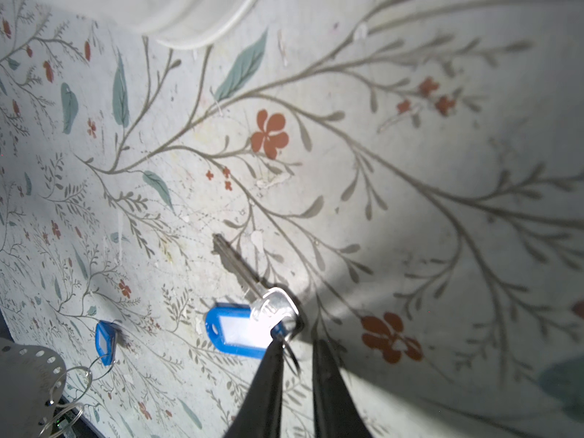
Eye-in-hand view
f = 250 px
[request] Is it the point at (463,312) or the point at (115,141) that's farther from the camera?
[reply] The point at (115,141) is the more distant one.
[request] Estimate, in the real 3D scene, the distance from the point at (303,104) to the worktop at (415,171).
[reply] I'd say 3.8 centimeters.
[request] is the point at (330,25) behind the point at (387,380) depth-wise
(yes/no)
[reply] No.
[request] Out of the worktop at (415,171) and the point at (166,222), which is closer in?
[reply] The worktop at (415,171) is nearer the lens.
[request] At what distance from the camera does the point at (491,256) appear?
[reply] Its depth is about 6.1 centimeters.
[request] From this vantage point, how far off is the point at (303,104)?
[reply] 7.6 centimeters, roughly.
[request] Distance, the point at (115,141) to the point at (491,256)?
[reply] The distance is about 17.1 centimeters.
